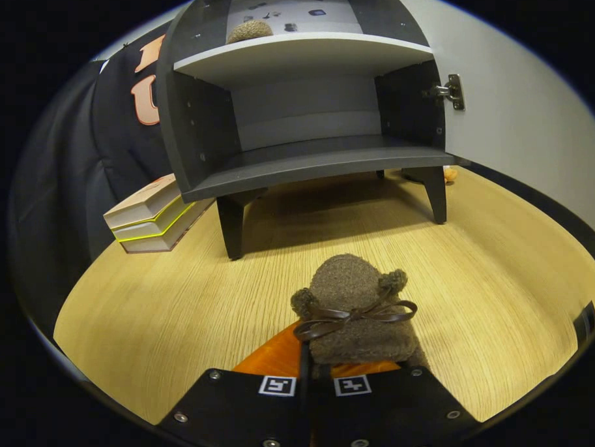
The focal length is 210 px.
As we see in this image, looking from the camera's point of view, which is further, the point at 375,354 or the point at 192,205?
the point at 192,205

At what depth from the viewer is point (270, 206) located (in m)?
0.404

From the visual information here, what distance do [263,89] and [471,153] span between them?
15.06 inches

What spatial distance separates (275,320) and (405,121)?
1.259 ft

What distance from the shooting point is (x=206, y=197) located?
0.688ft

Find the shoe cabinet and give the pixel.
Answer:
[307, 153]

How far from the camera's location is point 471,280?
165mm

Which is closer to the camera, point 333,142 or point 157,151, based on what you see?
point 333,142

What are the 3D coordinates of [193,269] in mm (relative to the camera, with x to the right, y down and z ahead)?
(-148, 72, 270)

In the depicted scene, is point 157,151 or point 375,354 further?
point 157,151

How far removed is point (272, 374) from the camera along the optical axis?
73 mm

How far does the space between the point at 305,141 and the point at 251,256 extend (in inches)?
10.97

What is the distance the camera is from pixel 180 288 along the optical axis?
0.781 feet

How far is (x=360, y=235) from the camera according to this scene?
0.905 ft

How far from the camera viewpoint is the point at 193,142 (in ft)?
0.711

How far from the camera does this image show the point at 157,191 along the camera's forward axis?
1.039ft

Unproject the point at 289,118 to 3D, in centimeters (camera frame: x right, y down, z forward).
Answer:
(-2.0, -24.4, 38.5)

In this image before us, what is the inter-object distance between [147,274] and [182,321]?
0.147 metres
